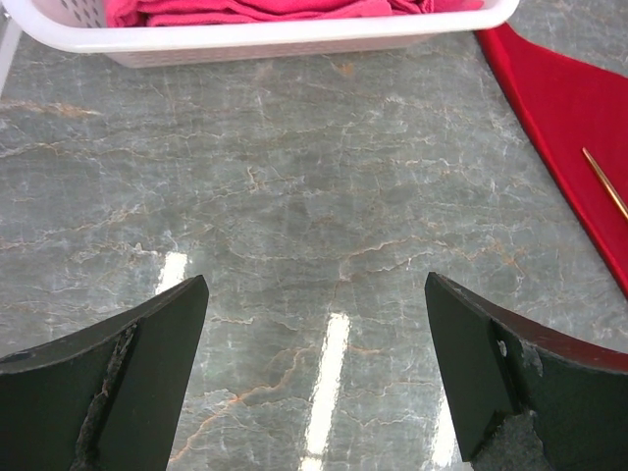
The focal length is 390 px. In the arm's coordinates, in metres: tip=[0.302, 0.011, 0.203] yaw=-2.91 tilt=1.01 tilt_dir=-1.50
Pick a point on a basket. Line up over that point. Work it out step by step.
Basket: pixel (79, 20)
Where the gripper would land: (264, 281)
Gap right in the picture ≈ -0.136 m
Gap up in the picture ≈ 0.182 m
Picture right, in the arm's axes = (cos(yaw), sin(yaw)) = (cos(-2.91), sin(-2.91)) = (-0.973, -0.230)
Picture up, in the arm's axes = (-sin(yaw), cos(yaw)) = (0.230, -0.973)
Move = gap right · picture right + gap up · picture up = -0.136 · (-0.973, -0.230) + 0.182 · (0.230, -0.973) = (0.174, -0.146) m
Goal = tip + move = (0.302, 0.011) + (0.174, -0.146) = (0.476, -0.135) m
Distance to move = √(0.174² + (-0.146)²) = 0.227 m
Already lined up (within 0.02 m)? 0.227 ≥ 0.02, so no
